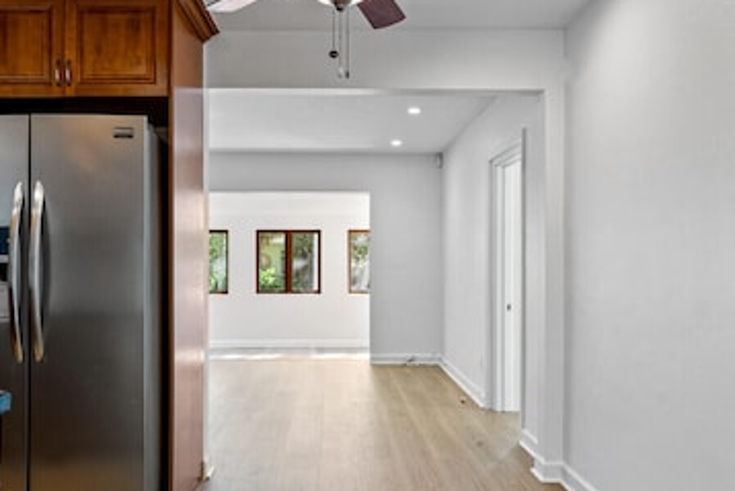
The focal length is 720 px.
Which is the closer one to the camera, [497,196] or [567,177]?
[567,177]

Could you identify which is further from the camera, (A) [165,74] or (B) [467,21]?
(B) [467,21]

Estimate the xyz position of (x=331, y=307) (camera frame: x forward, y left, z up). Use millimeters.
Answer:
(10696, 543, -918)

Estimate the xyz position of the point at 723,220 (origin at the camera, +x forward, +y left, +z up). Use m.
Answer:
(2.44, -1.17, 0.08)

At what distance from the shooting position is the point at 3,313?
3.05 metres

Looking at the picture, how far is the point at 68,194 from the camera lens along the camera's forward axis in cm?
301

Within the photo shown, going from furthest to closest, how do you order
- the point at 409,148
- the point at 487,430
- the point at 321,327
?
the point at 321,327
the point at 409,148
the point at 487,430

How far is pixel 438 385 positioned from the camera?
6.98 meters

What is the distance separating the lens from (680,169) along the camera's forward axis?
2.72 meters

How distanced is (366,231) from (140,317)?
798cm

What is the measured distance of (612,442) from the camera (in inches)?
132

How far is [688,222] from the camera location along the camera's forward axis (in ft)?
8.73

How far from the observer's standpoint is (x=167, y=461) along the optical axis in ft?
10.9

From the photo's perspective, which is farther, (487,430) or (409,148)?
(409,148)

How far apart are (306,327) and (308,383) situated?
11.3 feet

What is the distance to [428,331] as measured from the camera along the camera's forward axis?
836cm

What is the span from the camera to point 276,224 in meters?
10.7

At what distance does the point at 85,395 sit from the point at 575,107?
2820mm

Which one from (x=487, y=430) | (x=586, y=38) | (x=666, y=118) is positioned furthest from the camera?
(x=487, y=430)

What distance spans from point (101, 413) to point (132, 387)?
169 millimetres

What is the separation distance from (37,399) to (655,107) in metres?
2.80

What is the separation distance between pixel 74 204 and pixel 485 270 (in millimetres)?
3948

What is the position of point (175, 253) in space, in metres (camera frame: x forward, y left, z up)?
(3.38, 0.91, -0.04)
